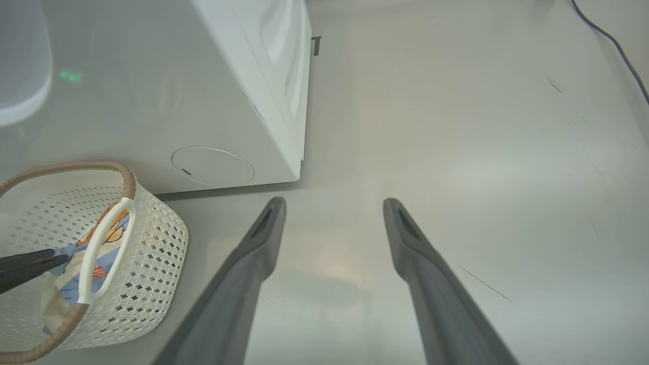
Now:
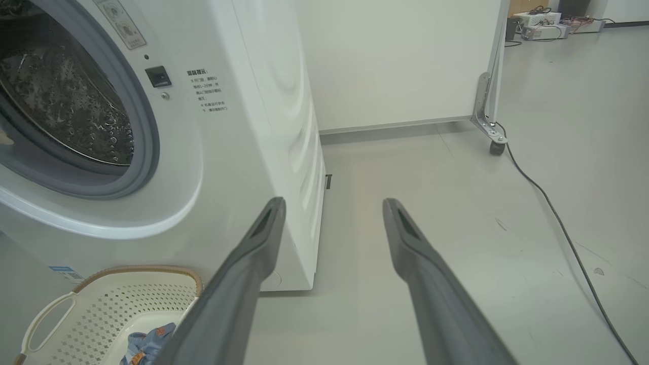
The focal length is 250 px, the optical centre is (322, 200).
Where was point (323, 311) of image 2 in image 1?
[316, 207]
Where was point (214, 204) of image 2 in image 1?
[89, 28]
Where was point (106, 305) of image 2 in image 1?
[42, 219]
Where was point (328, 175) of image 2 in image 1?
[316, 38]
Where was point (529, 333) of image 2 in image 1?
[590, 221]
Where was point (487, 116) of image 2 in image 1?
out of view
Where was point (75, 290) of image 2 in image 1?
out of view
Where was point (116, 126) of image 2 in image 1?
out of view
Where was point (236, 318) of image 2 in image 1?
on the gripper
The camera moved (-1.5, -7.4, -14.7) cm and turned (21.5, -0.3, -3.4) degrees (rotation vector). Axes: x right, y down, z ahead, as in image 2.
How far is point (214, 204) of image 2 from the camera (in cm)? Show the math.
Match in image 1: (89, 28)
Lens distortion: too large to triangulate
Depth ≈ 37.8 cm
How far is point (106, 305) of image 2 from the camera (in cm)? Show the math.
Match in image 1: (42, 219)
Lens distortion: too large to triangulate
Depth ≈ 51.6 cm
